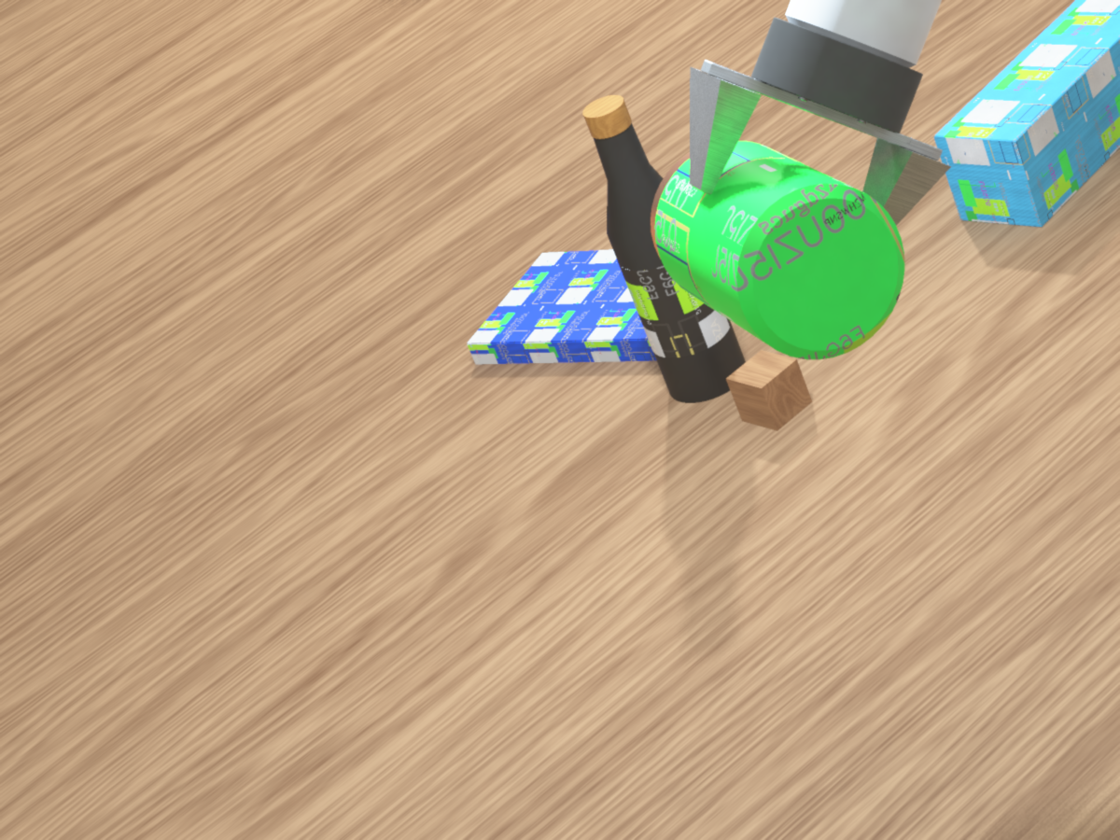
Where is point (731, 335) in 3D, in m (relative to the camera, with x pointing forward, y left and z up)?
(2.081, -0.123, 0.061)

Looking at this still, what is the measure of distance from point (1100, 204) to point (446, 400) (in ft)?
1.68

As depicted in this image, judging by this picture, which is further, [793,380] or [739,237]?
[793,380]

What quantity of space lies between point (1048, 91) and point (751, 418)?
1.133 ft

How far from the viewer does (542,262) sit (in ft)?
7.60

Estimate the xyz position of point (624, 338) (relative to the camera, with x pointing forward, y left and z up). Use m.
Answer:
(2.164, -0.048, 0.061)

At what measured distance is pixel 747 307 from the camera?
1.39 m

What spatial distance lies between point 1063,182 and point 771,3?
0.57 meters

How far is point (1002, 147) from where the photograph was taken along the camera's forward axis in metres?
2.10

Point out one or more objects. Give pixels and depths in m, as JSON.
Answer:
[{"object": "bottle", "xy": [663, 307], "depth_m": 2.047}]

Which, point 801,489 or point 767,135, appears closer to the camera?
point 801,489

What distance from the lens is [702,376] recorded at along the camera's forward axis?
2.08 m

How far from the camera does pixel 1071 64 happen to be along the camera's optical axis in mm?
2157

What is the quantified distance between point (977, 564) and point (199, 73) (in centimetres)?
142.3

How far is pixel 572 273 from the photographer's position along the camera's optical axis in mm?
2282

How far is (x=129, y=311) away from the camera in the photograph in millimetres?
2564

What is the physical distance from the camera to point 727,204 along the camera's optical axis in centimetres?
141.7

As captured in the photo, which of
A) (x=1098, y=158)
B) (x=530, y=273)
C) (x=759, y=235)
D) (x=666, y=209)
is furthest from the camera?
(x=530, y=273)
